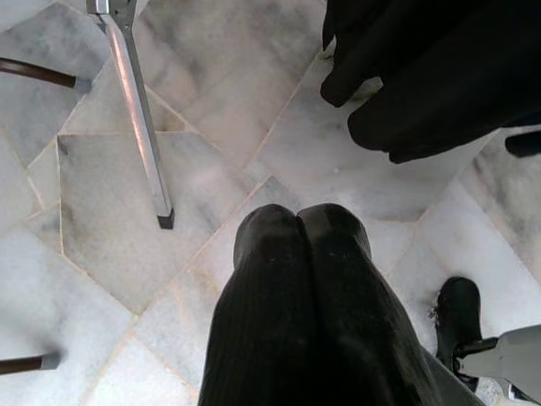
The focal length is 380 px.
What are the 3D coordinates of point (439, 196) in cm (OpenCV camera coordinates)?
(30.3, -1.1, 68.2)

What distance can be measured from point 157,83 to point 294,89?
0.807 feet

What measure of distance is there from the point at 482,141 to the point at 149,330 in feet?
2.23

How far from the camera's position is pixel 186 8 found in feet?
2.27

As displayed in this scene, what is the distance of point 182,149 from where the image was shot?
0.67 m

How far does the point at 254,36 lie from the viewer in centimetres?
69.2

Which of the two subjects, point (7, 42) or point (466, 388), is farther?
point (7, 42)

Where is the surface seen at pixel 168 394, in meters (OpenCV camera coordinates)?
(-0.170, 0.321, 0.639)

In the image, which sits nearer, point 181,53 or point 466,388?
point 466,388

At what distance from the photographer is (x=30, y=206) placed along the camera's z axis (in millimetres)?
656

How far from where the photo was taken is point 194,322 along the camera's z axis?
0.65 m

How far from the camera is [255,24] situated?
27.31 inches

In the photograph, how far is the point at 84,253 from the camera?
25.69 inches

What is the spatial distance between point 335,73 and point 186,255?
0.38 m

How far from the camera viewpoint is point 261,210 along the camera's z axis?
0.09 metres

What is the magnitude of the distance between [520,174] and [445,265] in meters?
0.22

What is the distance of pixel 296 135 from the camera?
68.0cm

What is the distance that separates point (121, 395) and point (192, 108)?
505 millimetres

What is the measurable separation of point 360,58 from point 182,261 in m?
0.43

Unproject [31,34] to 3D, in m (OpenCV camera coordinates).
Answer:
(-0.432, -0.305, 0.677)
